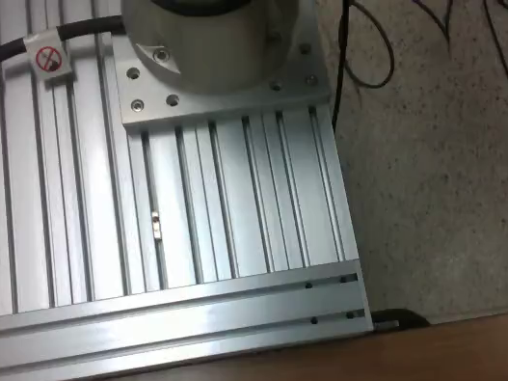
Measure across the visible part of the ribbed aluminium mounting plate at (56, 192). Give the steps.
True span ≈ 29.8 cm
Edges: (106, 35), (160, 364)
Span in pixels = √((160 - 106)² + (364 - 35)²) = 333 px
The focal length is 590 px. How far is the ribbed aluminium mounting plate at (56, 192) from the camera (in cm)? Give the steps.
Distance = focal length · true span / span in pixels = 590 · 29.8 / 333 = 52.8 cm
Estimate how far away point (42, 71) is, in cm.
51.5
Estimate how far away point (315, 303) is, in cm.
48.5
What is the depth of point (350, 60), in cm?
139.4
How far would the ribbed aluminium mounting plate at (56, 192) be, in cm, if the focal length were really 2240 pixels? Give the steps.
Distance = focal length · true span / span in pixels = 2240 · 29.8 / 333 = 200.5 cm
